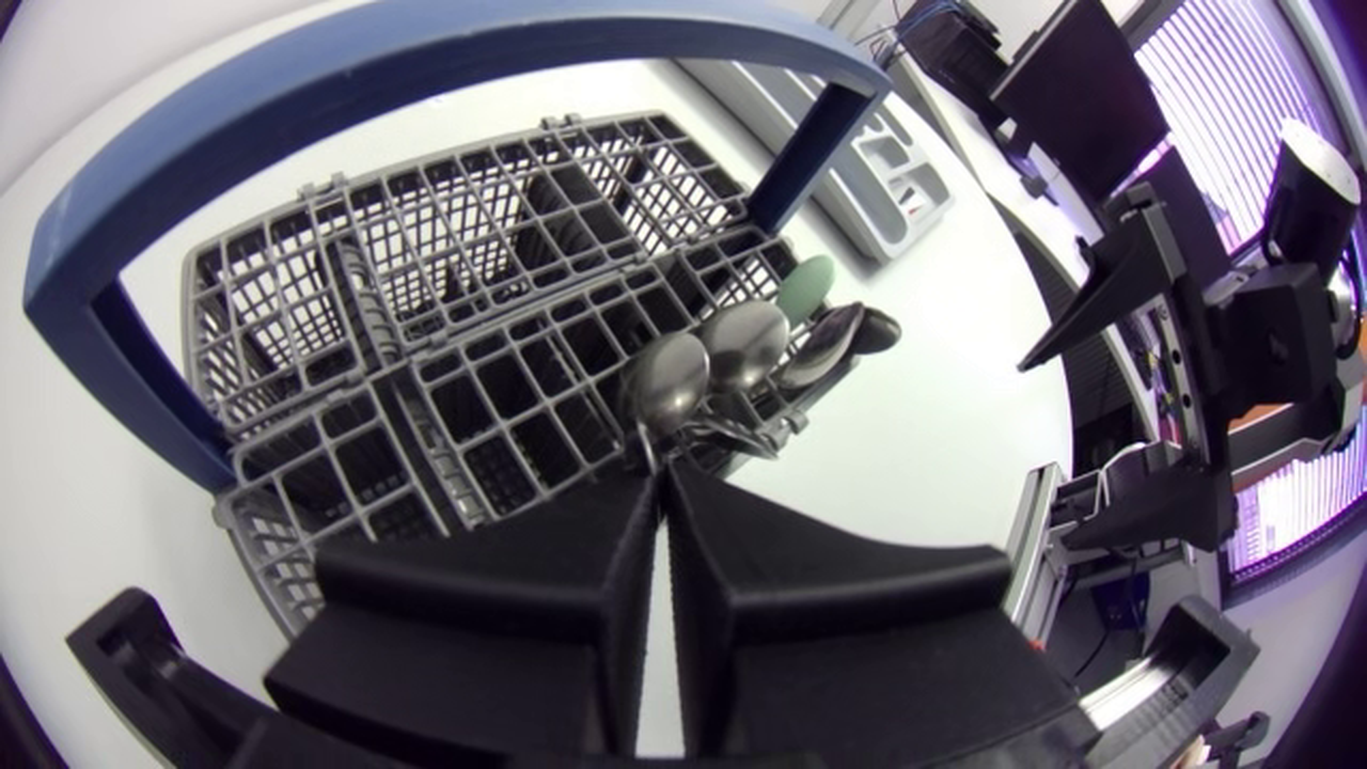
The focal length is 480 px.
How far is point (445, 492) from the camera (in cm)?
11.0
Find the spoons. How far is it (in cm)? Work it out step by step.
Pixel: (697, 366)
Edges: (629, 374), (691, 416)
Size in the image = √((691 - 629)² + (416 - 374)²) = 75 px
True size ≈ 1.9 cm
Distance from the camera = focal length × true size / size in the image = 480 × 1.9 / 75 = 12.2 cm
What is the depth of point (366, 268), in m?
0.127
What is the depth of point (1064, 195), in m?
1.234
